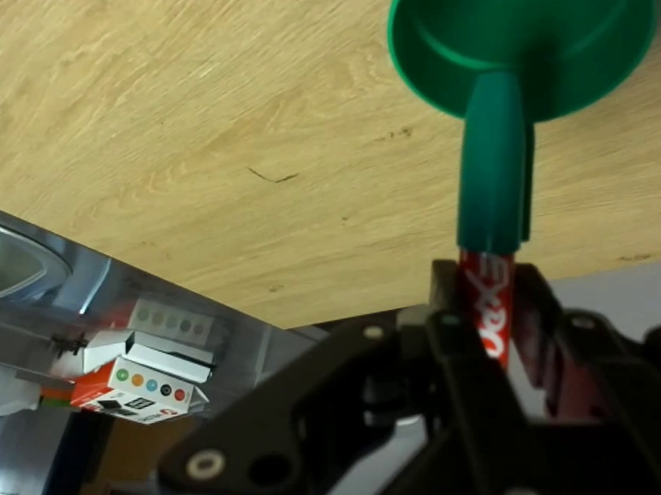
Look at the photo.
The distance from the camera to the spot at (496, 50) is 17.4 cm.
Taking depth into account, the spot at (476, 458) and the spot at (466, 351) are 3.5 cm apart.
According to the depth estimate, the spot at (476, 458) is 7.5 cm from the camera.
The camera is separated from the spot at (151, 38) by 31.5 cm.
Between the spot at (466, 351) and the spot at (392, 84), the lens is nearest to the spot at (466, 351).
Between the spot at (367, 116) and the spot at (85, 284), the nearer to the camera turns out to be the spot at (367, 116).
